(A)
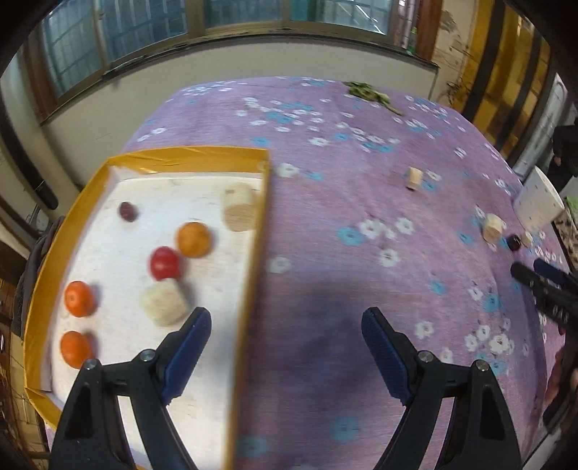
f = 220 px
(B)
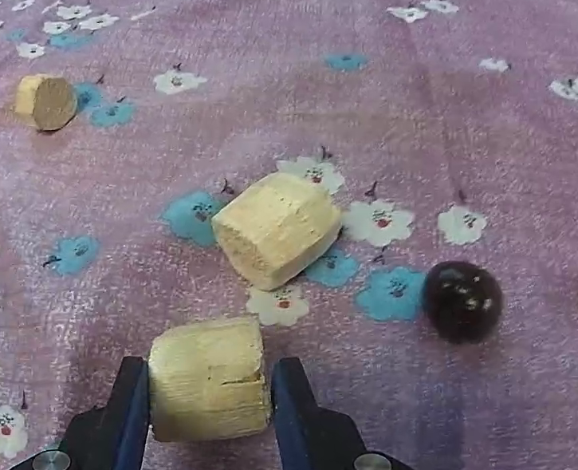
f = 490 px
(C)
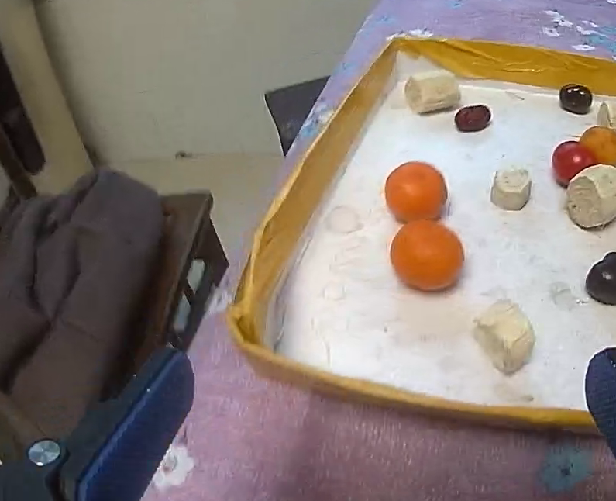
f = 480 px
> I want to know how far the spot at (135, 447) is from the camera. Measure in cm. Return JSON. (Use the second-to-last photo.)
{"result_cm": 8.8}
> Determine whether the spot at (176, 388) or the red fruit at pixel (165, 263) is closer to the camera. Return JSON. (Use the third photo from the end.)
{"result": "spot at (176, 388)"}
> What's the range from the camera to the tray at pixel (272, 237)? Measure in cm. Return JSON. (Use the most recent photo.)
{"result_cm": 22.5}
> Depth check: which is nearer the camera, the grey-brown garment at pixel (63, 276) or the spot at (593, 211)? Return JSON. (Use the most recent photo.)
{"result": "spot at (593, 211)"}
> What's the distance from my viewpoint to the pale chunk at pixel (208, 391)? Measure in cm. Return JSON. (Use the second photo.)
{"result_cm": 9.4}
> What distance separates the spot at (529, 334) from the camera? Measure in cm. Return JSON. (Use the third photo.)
{"result_cm": 17.3}
